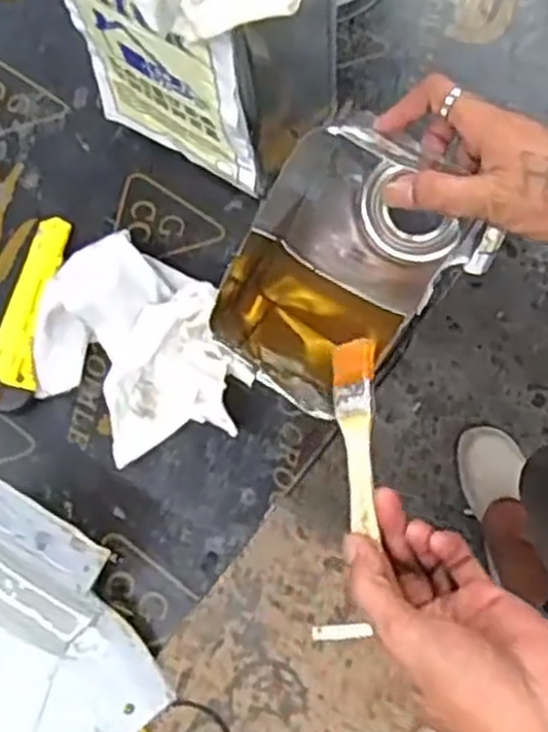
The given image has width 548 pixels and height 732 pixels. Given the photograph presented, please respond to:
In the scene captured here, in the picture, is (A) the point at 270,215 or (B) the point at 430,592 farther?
(A) the point at 270,215

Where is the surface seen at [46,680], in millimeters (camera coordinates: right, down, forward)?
(-142, 191, 541)

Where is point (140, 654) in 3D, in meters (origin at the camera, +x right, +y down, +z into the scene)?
(-0.084, 0.176, 0.540)

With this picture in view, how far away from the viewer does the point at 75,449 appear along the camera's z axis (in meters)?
0.574

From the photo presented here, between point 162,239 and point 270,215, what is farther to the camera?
point 162,239

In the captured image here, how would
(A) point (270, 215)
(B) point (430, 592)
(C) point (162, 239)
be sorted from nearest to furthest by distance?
(B) point (430, 592)
(A) point (270, 215)
(C) point (162, 239)

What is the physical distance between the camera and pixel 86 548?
0.484 meters

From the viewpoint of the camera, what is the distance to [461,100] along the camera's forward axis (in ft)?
1.405

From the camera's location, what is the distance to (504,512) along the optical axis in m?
1.314

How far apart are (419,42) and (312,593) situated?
97.2cm

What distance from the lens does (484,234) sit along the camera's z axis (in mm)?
437

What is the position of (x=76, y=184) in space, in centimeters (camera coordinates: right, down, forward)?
(-15.3, -14.2, 61.3)

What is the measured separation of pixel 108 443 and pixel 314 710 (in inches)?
36.41

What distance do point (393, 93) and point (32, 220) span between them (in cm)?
30.1

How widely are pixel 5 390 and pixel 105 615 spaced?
0.164 metres

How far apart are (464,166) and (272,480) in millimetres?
244

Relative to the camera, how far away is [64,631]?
0.543 meters

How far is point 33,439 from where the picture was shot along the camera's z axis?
579 mm

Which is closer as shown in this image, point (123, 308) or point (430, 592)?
point (430, 592)

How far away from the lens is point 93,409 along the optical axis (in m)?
0.579

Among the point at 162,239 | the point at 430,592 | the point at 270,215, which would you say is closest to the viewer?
the point at 430,592

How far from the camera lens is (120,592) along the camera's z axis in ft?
1.830

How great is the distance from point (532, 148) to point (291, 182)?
0.176 metres
